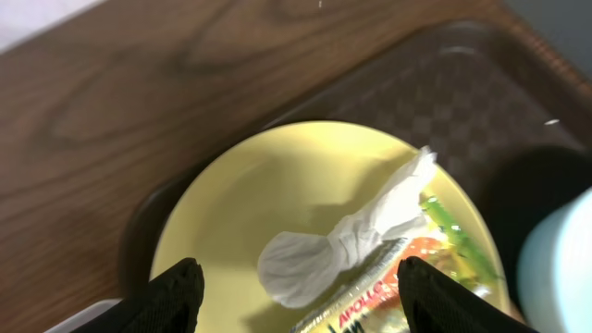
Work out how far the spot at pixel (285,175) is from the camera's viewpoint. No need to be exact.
19 centimeters
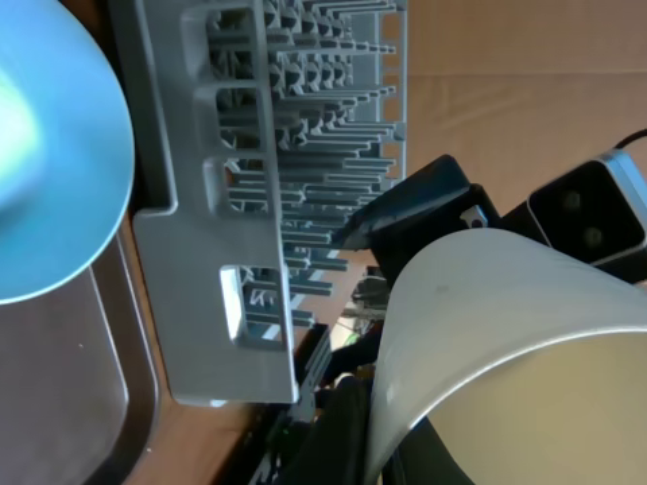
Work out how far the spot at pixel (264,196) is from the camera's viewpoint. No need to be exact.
27 centimeters
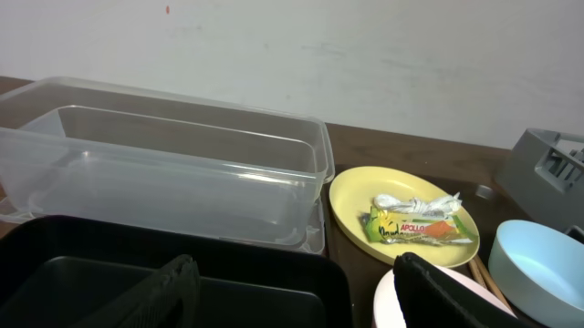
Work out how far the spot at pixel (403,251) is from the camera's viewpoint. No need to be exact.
33 centimeters
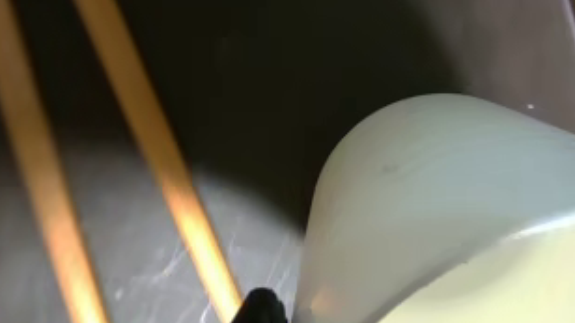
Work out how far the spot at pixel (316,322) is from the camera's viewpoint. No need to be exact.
8 centimeters
